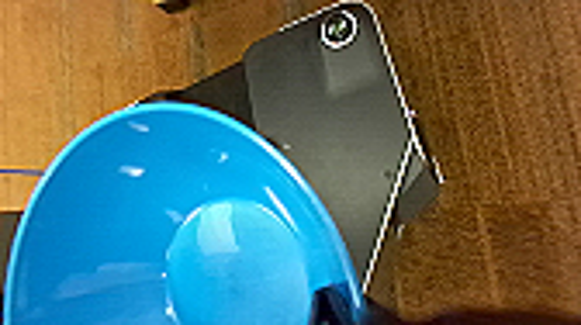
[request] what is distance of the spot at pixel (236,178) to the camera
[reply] 0.167 metres.
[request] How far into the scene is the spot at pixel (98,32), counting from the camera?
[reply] 1.141 metres.
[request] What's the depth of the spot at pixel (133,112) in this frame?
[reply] 0.143 metres.
